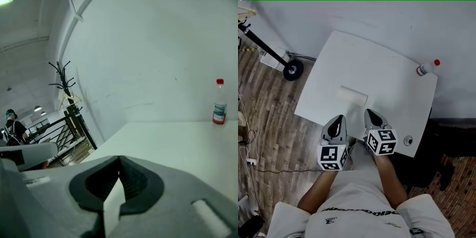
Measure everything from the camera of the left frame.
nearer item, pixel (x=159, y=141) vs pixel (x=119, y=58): pixel (x=159, y=141)
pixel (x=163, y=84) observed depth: 40.0 cm
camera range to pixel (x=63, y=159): 200.1 cm
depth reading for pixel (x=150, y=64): 38.9 cm
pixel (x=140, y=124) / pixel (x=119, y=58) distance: 53.6 cm
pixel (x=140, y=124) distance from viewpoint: 60.7 cm
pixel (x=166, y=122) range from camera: 48.2 cm
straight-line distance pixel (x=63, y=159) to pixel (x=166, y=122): 288.9 cm
